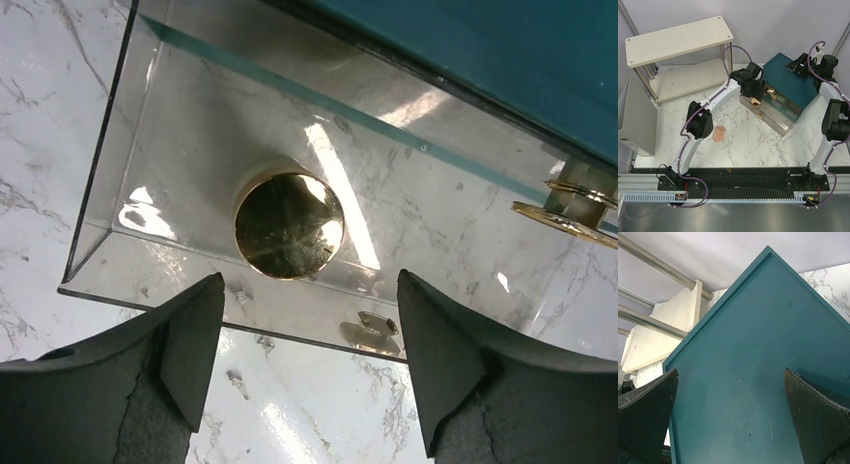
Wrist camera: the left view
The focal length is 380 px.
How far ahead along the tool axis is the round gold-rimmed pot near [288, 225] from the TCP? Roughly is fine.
4cm.
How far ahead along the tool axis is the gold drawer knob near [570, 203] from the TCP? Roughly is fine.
1cm.
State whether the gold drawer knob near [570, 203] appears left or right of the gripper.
Right.
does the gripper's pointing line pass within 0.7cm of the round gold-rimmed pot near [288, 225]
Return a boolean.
False
